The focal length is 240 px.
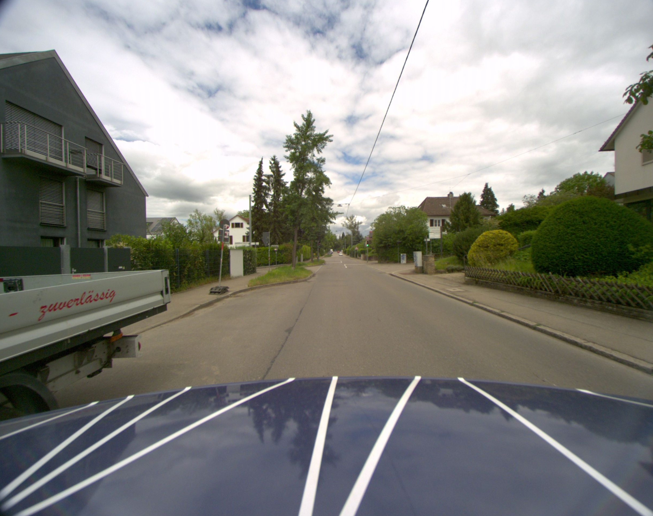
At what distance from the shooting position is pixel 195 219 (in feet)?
180

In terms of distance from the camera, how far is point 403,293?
31.1ft

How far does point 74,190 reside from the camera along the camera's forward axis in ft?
43.2

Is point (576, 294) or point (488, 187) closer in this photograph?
point (576, 294)

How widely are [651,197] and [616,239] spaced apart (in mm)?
10942

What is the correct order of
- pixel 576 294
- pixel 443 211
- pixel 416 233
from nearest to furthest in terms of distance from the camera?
pixel 576 294 < pixel 416 233 < pixel 443 211

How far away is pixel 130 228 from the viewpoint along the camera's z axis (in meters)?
16.6

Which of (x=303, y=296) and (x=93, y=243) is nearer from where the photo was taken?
(x=303, y=296)

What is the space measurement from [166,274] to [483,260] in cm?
1275

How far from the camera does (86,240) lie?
13.8 meters

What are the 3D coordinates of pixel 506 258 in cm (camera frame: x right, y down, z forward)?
(833, 5, 1100)

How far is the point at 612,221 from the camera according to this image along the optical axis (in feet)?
19.9

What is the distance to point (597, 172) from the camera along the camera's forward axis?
1435 inches

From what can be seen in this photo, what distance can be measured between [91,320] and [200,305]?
6.37 metres

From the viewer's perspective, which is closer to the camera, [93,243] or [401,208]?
[93,243]

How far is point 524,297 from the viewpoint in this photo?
7.35m

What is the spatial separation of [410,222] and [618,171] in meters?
18.6

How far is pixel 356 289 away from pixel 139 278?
7.82m

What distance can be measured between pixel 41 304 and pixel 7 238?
1250cm

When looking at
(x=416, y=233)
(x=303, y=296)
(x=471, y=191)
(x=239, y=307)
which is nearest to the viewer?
(x=239, y=307)

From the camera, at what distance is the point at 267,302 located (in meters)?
8.72

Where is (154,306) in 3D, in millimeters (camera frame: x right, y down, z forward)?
(-1939, 549, 2867)

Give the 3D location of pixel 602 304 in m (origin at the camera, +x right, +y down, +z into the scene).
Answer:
(6.06, 1.01, 5.14)
